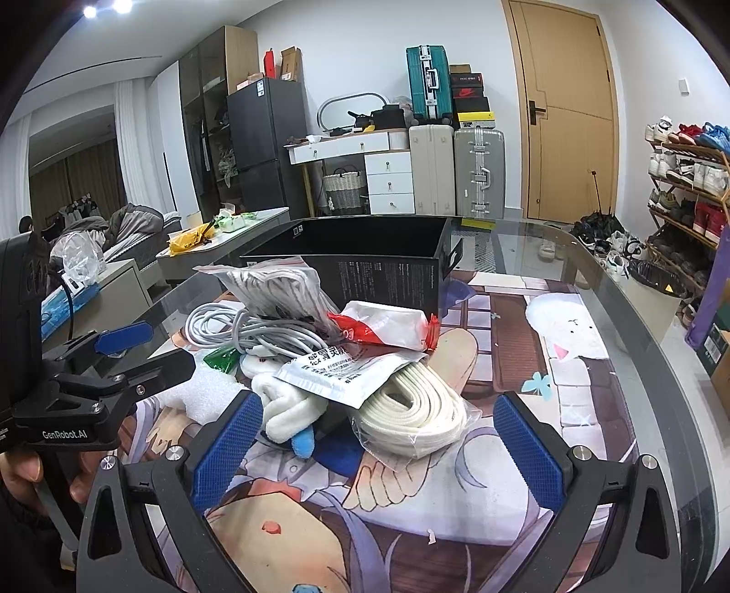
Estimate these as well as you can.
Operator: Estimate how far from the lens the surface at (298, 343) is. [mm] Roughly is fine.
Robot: approx. 169 mm
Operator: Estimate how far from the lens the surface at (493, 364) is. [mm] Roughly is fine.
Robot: approx. 195 mm
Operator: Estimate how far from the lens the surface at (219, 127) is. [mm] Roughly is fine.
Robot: approx. 1950 mm
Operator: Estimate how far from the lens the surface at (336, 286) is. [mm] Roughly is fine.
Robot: approx. 218 mm
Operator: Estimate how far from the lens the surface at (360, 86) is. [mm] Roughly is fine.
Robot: approx. 1793 mm
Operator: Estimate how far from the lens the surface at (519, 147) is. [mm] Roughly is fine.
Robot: approx. 1776 mm
